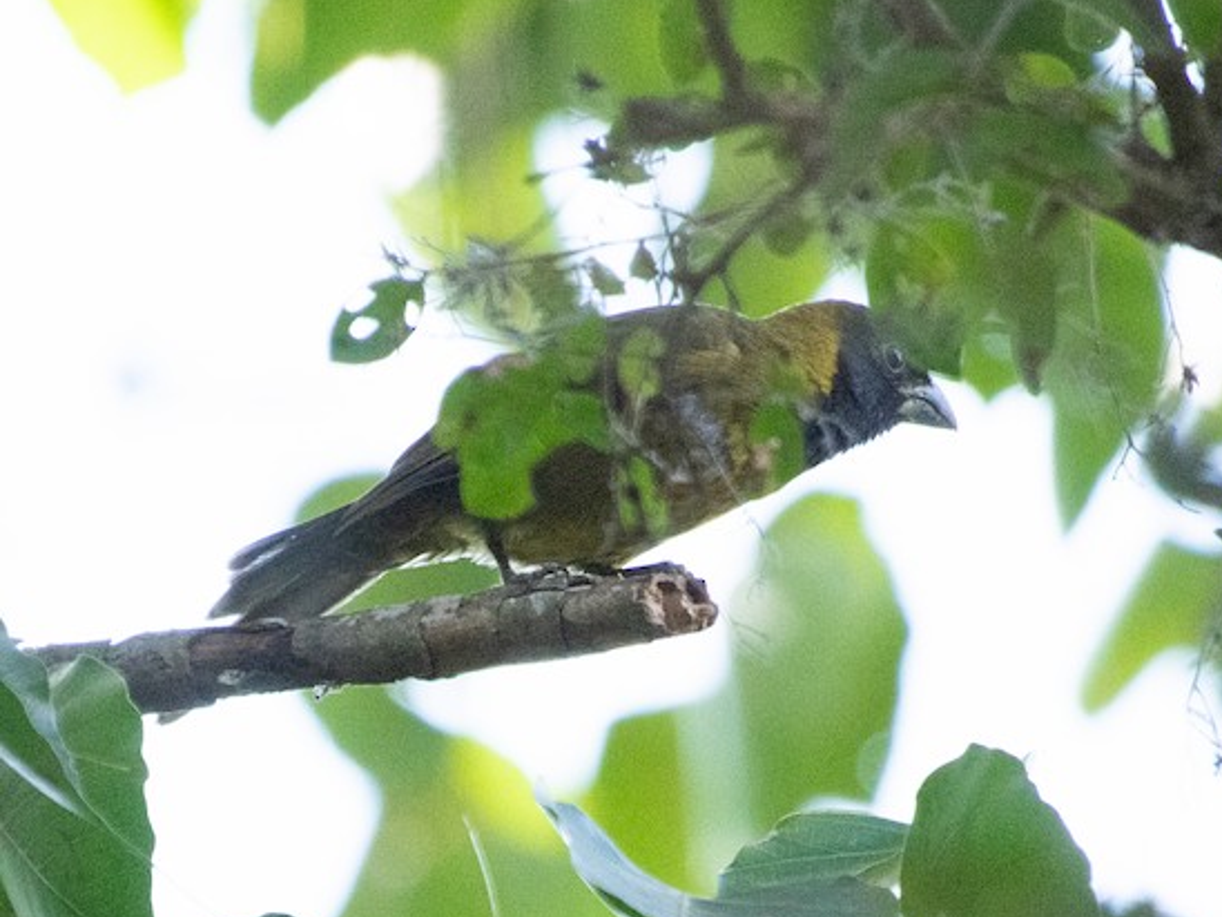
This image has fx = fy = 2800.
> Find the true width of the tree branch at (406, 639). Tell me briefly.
About 1.8cm, judging by the image.
